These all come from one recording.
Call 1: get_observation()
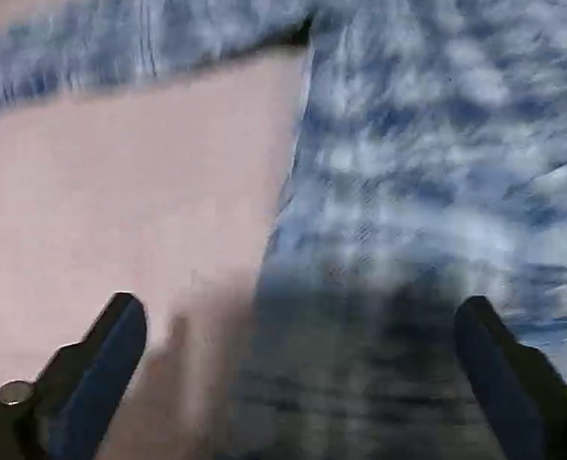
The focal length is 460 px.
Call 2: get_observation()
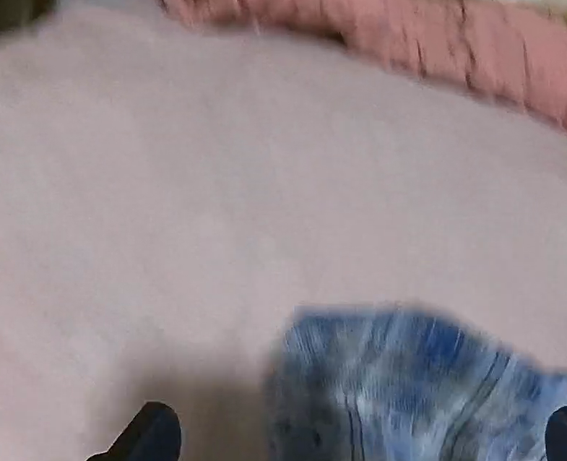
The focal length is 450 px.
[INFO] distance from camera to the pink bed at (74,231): 248 millimetres.
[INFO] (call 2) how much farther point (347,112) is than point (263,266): 215 millimetres.
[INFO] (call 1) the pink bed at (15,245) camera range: 191 millimetres.
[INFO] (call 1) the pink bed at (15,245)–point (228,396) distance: 128 millimetres.
